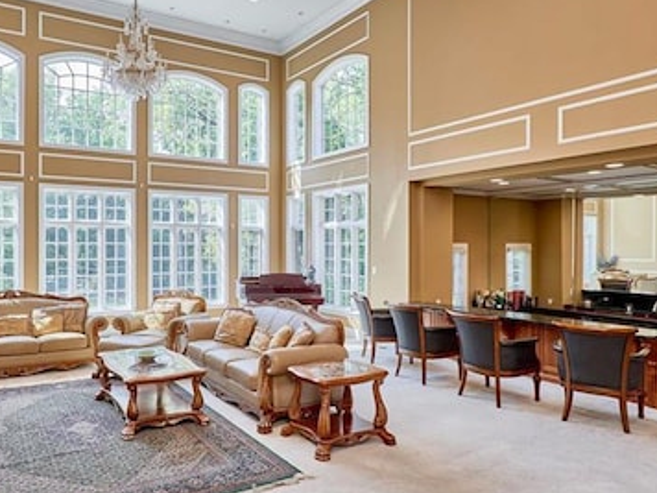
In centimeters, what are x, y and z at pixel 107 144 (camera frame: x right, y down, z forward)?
(-404, -185, 900)

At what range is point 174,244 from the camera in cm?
971

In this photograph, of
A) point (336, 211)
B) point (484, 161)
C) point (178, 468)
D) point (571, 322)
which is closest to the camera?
point (178, 468)

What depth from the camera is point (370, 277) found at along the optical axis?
28.7 feet

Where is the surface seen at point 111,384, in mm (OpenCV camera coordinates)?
(-2426, 1538, 5508)

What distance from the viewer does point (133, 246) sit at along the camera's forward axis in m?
9.17

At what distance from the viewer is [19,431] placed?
4167 mm

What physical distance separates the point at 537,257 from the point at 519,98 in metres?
3.74

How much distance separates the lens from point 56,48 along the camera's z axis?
838 cm

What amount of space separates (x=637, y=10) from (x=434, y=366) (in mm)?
4583

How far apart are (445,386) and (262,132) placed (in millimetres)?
6825

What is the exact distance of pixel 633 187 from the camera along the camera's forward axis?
7445 millimetres

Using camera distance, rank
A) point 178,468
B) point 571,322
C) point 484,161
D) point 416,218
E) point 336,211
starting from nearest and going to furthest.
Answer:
point 178,468
point 571,322
point 484,161
point 416,218
point 336,211

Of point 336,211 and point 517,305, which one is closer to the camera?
point 517,305

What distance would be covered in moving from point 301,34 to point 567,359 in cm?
792

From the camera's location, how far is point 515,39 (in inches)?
251

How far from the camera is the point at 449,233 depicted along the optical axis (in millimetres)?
8256

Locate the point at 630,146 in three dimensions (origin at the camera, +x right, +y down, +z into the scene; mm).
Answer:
(2883, -969, 5379)

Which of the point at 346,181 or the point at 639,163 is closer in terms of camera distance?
the point at 639,163

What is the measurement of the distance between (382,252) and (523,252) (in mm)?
2639

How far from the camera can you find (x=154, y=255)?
9.45 m

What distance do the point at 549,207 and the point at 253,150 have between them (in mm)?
5702
